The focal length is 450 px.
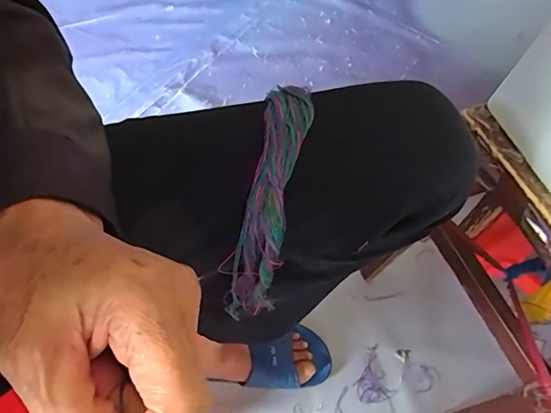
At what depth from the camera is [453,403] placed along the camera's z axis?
0.715 meters

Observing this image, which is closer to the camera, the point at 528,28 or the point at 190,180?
the point at 190,180

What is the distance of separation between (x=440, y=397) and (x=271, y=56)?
31.87 inches

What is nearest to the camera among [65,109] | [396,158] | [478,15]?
[65,109]

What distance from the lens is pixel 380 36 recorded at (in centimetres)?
118.3

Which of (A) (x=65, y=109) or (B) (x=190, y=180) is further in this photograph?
(B) (x=190, y=180)

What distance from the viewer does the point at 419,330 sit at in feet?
2.567

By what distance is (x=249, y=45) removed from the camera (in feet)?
3.600

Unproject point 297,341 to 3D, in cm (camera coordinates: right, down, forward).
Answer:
(3.6, 22.0, 73.1)

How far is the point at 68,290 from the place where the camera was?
0.173 meters

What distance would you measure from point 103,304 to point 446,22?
1.291 meters

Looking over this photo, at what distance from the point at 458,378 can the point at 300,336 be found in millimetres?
266

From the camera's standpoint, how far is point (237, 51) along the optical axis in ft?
3.563

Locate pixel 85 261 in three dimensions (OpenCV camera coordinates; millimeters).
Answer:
(-76, 22, 177)

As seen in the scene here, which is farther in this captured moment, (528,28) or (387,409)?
(528,28)

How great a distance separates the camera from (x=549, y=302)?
52.9 centimetres

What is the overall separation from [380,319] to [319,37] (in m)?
0.702

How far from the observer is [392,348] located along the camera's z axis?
762mm

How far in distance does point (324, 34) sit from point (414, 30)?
0.244 metres

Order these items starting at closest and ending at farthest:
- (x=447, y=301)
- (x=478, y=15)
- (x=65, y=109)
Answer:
(x=65, y=109)
(x=447, y=301)
(x=478, y=15)

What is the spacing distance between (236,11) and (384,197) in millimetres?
961

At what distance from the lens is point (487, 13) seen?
1.239 m

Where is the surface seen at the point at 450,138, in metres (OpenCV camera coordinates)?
(0.132, -0.051, 0.341)
